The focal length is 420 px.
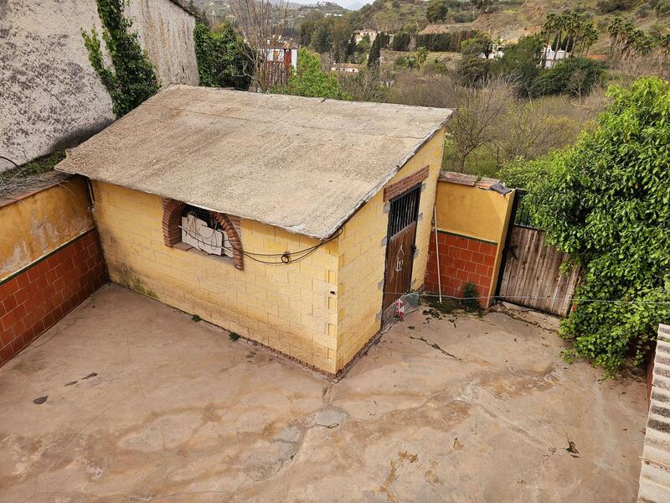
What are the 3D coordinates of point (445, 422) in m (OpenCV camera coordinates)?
(1.64, 2.52, 6.19)

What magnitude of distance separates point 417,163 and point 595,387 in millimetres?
4798

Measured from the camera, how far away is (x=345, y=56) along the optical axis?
53.8 meters

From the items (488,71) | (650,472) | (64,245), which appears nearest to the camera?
(650,472)

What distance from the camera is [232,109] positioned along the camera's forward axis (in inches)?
368

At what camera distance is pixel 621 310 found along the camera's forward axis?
674 cm

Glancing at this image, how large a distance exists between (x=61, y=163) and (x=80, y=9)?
144 inches

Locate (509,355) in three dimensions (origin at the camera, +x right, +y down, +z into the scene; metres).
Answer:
(3.21, 1.90, 7.71)

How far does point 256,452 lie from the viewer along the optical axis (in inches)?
224

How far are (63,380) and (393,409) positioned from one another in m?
5.35

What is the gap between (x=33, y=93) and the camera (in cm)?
828

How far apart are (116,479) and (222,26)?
14.7 m

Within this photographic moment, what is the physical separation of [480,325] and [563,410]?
234 cm

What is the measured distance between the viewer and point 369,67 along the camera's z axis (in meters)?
36.0

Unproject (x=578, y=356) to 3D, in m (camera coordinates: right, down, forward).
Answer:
(4.42, 1.91, 7.61)

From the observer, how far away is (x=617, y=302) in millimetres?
6816

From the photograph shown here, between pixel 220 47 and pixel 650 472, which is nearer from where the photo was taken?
pixel 650 472

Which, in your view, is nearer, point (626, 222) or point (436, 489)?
point (436, 489)

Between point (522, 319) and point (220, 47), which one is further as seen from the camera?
point (220, 47)

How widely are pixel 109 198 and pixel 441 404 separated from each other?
725cm

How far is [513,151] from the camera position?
57.0 ft

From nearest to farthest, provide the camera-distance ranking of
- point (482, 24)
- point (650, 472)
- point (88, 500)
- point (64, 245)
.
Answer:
point (650, 472) → point (88, 500) → point (64, 245) → point (482, 24)

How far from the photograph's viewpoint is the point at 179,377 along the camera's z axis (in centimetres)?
694
